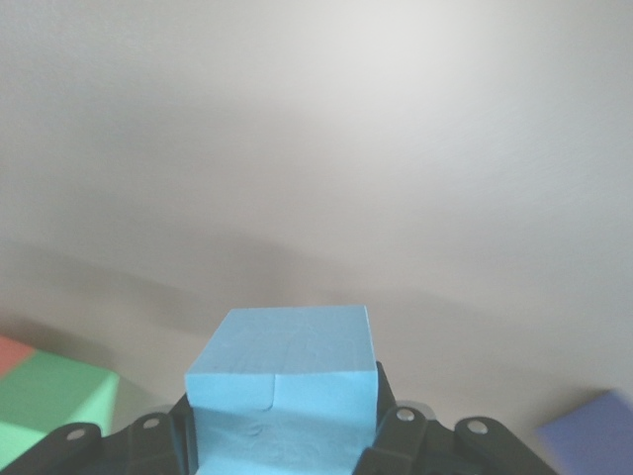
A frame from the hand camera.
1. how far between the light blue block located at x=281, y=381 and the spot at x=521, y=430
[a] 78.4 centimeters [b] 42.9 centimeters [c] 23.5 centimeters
c
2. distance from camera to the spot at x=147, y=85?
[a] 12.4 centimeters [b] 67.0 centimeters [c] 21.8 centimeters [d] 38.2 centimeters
c
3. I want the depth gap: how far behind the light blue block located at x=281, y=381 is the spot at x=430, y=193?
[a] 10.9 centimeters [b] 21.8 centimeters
a
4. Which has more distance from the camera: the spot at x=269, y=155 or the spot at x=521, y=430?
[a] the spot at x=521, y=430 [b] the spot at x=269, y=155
a
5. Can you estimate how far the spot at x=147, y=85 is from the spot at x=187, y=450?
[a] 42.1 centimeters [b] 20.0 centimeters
b
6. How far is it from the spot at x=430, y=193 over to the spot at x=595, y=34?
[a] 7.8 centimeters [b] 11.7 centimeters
b
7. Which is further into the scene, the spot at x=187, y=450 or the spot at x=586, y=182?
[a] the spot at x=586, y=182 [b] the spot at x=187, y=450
a
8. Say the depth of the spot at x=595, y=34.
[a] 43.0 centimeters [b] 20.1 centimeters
b
